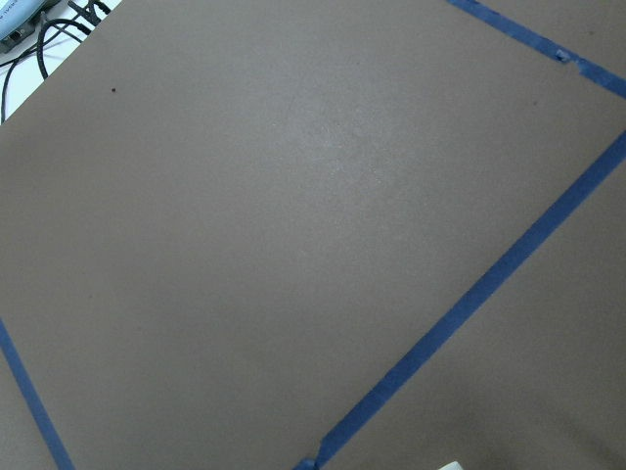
### Tell me how much more distant the spot at pixel [174, 65] is than the spot at pixel [25, 409]. No need to be exact.
Around 58 mm, I think.

### What's the distance to the spot at pixel [516, 156] from the camera position? No need to be exact.
That's 259 mm.

### how far is it the spot at pixel [25, 409] to the spot at pixel [516, 156]
No need to be exact.
Looks like 361 mm.

### Could you estimate how far the spot at pixel [195, 379] is from the camera? No need to be exact.
Roughly 281 mm.

### When you look at this picture and think about how far things are from the camera, which would you say is nearer, the spot at pixel [214, 114] or the spot at pixel [262, 265]?
It's the spot at pixel [262, 265].

### Work out how far the spot at pixel [498, 75] is from the camera's viewpoint. No need to be exact.
It's about 279 mm away.

### Distance between the spot at pixel [174, 65] and the spot at pixel [214, 114] please
No need to be exact.
Just about 68 mm.

